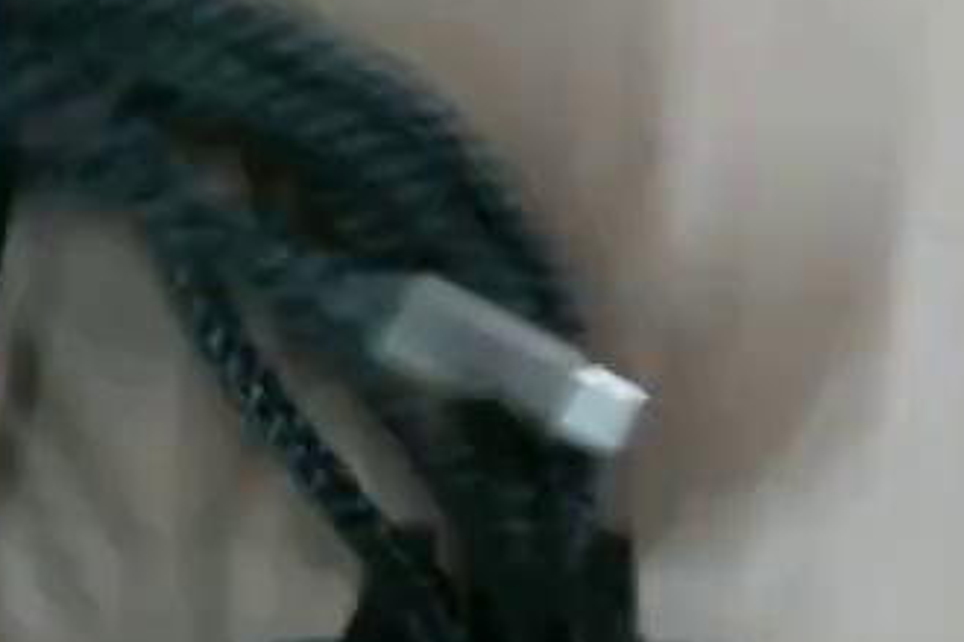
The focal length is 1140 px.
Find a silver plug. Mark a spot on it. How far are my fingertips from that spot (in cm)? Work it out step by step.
Where the fingertips would meet: pixel (513, 596), depth ≈ 15.6 cm
Silver plug: pixel (511, 359), depth ≈ 11.9 cm
Ahead = object depth - fingertip depth = 11.9 - 15.6 = -3.7 cm
Right of the fingertips ≈ 0.2 cm
Down from the fingertips ≈ -3.7 cm
Straight-line distance = √(ahead² + right² + down²) = √((-3.7)² + 0.2² + (-3.7)²) = 5.2 cm
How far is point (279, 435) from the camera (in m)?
0.126
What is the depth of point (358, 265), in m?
0.122
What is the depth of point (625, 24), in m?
0.137
